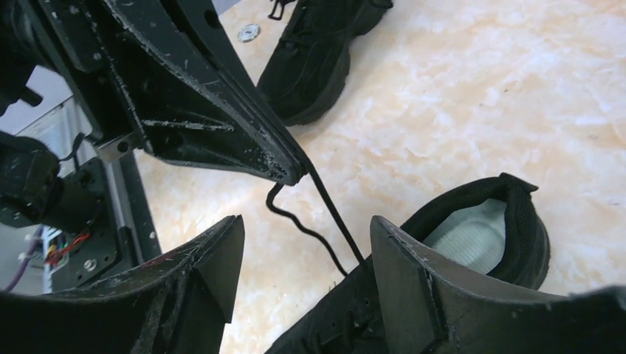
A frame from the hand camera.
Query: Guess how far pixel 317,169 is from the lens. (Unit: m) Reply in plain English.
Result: Somewhere near 0.371 m.
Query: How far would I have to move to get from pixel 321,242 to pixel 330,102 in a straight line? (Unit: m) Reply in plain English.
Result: roughly 0.175 m
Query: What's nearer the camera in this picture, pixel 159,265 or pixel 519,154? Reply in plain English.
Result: That would be pixel 159,265.
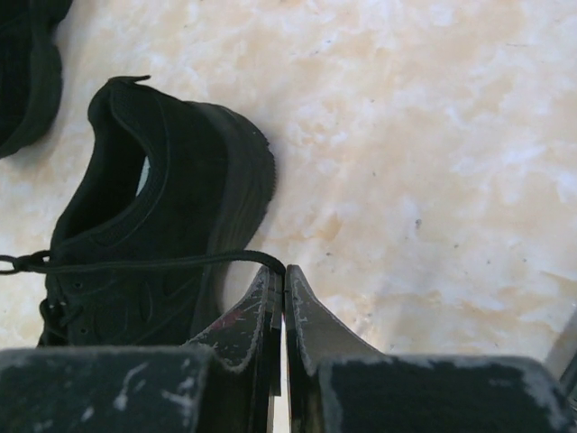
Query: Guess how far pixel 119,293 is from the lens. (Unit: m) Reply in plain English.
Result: Somewhere near 0.215 m.
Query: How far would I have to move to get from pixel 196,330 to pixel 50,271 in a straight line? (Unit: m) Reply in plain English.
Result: roughly 0.091 m
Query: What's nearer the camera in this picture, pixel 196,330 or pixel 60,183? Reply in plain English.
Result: That would be pixel 196,330.
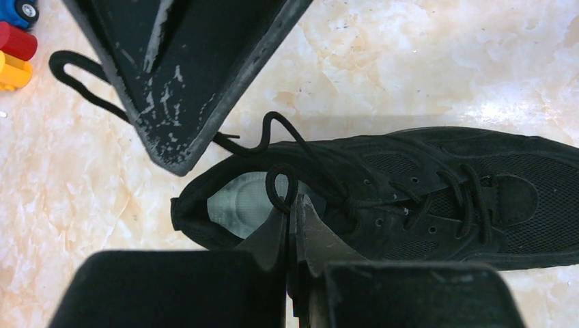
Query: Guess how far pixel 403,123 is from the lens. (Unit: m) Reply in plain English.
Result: Somewhere near 0.252 m.
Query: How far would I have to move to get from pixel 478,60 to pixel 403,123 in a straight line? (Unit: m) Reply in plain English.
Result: roughly 0.078 m
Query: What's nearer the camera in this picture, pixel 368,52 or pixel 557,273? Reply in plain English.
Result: That would be pixel 557,273.
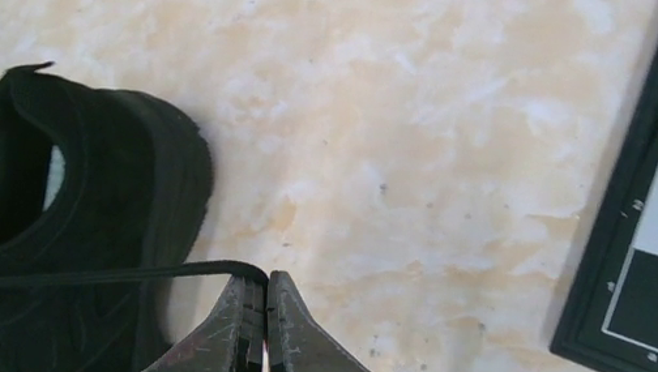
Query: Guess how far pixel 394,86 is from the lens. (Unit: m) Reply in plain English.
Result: Somewhere near 0.316 m.
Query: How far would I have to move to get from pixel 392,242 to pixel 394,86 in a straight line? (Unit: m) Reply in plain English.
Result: roughly 0.087 m
